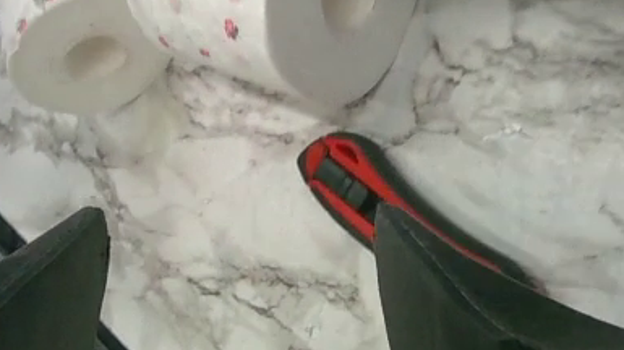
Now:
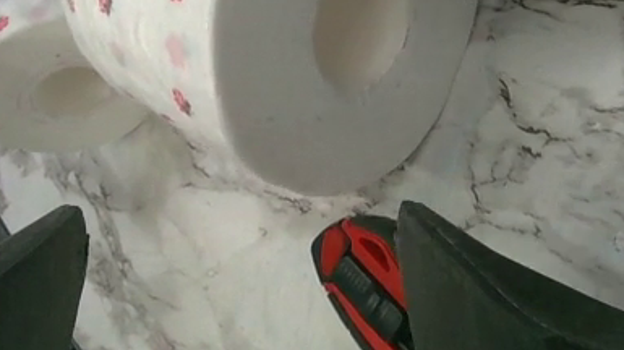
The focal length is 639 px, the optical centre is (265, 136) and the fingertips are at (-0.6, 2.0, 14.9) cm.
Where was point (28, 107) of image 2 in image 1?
[57, 68]
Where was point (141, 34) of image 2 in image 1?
out of view
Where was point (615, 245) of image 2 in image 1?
[504, 132]
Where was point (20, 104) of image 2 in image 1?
[51, 64]
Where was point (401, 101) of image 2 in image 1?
[369, 47]
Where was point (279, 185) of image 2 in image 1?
[278, 109]
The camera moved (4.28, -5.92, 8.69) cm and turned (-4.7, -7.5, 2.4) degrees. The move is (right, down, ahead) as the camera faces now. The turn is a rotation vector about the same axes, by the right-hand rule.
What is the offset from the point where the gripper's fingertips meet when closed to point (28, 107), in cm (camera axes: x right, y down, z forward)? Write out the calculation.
In image 1: (57, 68)
Lens distortion: small
Corrected for the turn = (57, 68) rotated by (4.7, 7.5, -2.4) degrees = (141, 24)
Parallax in x = 141 − 28 = 113 px
Pixels from centre = 141 − 265 = -124 px
Depth = (focal length × move right − pixels from centre × move ahead) / parallax = (639 × 4.28 − (-124) × 8.69) / 113 = (2734.92 − (-1077.56)) / 113 = 3812.48 / 113 = 33.7 cm
Right of the camera = (x − centre x) × depth / focal length = (28 − 265) × 33.7 / 639 = -12.5 cm
Down from the camera = (y − centre y) × depth / focal length = (107 − 136) × 33.7 / 639 = -1.5 cm
Offset = (right, down, depth) − fingertips = (-12.5, -1.5, 33.7) − (-0.6, 2.0, 14.9) = (-11.9, -3.5, 18.8) cm
Is that point where the fingertips would close? no
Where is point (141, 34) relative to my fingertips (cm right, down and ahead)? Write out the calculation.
In image 1: out of view, so can't triangulate
Estimated depth ≈ 18.9 cm
Right of the camera = (x − centre x) × depth / focal length = (141 − 265) × 18.9 / 639 = -3.7 cm
Down from the camera = (y − centre y) × depth / focal length = (34 − 136) × 18.9 / 639 = -3.0 cm
Offset = (right, down, depth) − fingertips = (-3.7, -3.0, 18.9) − (-0.6, 2.0, 14.9) = (-3.1, -5.0, 4.0) cm
Is that point where the fingertips would close? no
